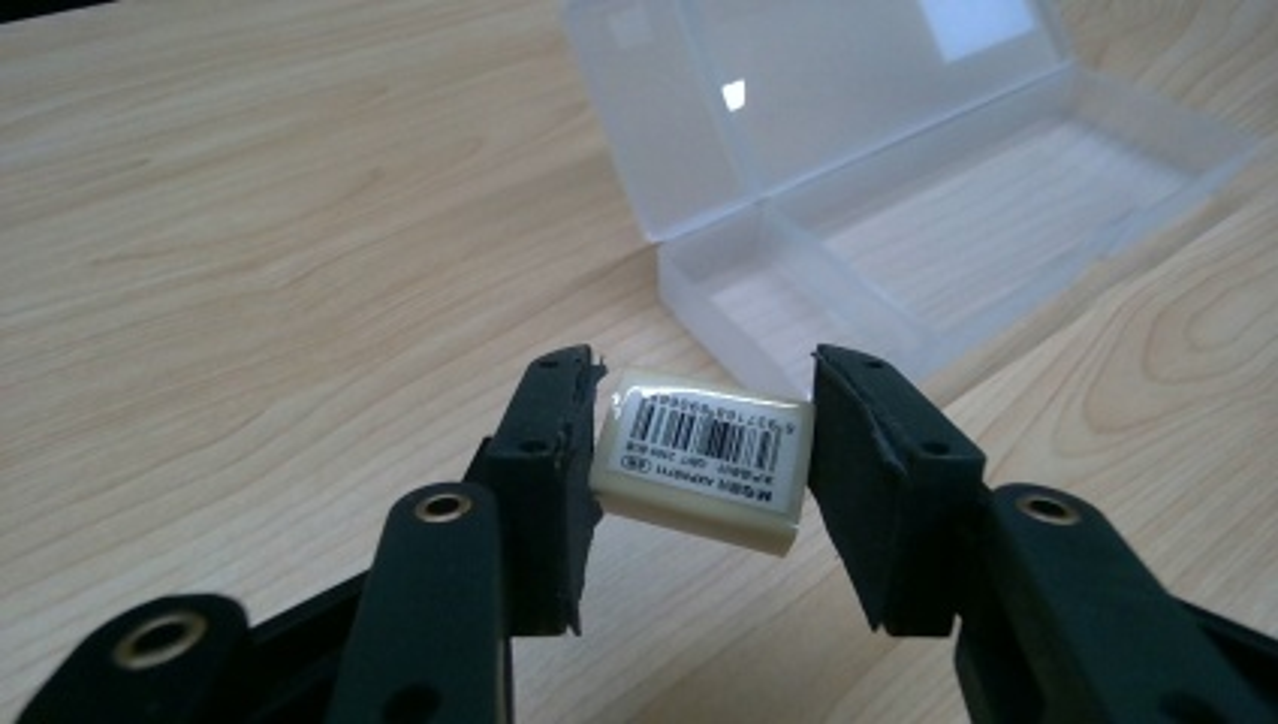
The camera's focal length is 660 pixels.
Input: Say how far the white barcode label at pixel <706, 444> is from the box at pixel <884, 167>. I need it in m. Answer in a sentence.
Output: The actual distance between the white barcode label at pixel <706, 444> and the box at pixel <884, 167> is close to 0.187 m.
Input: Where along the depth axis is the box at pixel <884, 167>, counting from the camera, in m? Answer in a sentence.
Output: The camera sees the box at pixel <884, 167> at a depth of 0.235 m.
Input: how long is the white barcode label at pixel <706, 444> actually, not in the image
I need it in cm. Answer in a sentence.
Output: The actual length of the white barcode label at pixel <706, 444> is close to 2.3 cm.
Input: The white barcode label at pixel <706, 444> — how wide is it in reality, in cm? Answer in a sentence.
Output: To fit around the white barcode label at pixel <706, 444>, the fingers should spread 1.3 cm.
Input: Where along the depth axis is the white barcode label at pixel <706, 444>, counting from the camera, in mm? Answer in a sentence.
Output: The distance from the camera to the white barcode label at pixel <706, 444> is 86 mm.
